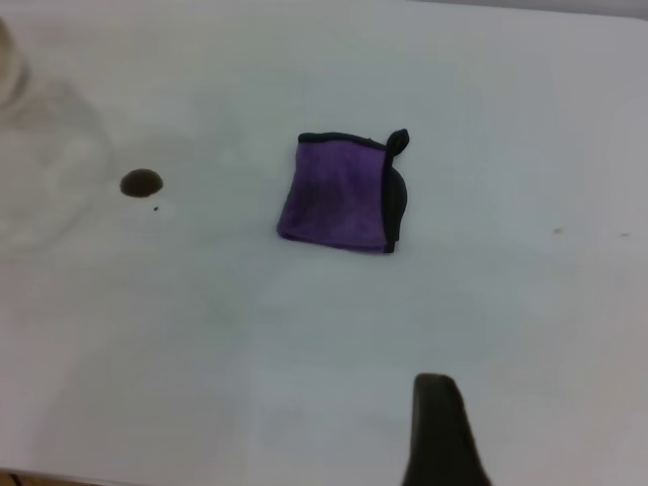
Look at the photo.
Query: Any idea how far the spot at pixel (79, 29) is from the spot at pixel (281, 419), in inches? Leave out the unit.
Result: 20.2
Query: Distance between the spot at pixel (646, 136) and the spot at pixel (168, 143) please
Report lengths in inches. Leave out the unit.
Result: 18.8
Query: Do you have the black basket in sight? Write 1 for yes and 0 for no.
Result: 0
Query: Estimate the camera's range to the rag seen at (339, 192). Report lengths in inches. Leave out the unit.
Result: 22.8
Query: Locate any stain and estimate the distance from the camera (inches).
Result: (141, 182), 23.5 inches
